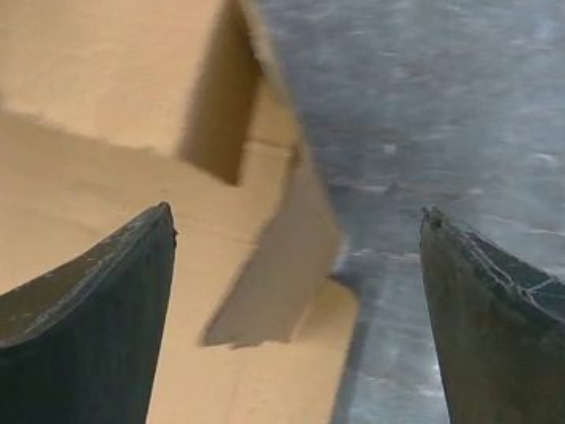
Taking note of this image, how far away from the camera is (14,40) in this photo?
207 millimetres

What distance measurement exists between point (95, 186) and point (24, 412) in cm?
32.9

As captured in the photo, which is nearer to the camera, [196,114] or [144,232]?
[144,232]

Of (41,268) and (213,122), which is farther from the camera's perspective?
(41,268)

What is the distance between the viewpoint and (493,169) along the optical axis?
0.342 metres

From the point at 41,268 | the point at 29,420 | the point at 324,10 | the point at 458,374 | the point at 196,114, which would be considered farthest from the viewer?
the point at 41,268

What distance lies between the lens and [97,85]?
7.82 inches

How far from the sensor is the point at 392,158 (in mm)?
353

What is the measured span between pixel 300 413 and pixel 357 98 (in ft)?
0.597

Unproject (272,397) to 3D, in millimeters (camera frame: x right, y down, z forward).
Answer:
(-5, 104, 358)

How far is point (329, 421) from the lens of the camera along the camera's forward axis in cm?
35.1

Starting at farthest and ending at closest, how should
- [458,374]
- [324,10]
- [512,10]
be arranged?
[324,10]
[512,10]
[458,374]

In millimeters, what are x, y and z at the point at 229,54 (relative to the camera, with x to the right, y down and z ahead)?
(-18, -53, 202)

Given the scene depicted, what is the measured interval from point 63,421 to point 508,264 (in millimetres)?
74

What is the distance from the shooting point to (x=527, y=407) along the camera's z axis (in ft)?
0.269

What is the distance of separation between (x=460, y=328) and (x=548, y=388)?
39mm

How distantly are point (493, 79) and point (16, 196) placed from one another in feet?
0.992

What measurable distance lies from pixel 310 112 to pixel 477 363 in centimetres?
27.4

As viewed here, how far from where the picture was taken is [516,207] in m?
0.338

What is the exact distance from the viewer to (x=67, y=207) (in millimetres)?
390

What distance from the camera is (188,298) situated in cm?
37.1

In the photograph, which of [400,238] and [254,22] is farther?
[400,238]

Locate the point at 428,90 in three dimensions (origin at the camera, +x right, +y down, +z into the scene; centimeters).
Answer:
(8.5, -7.1, 35.1)
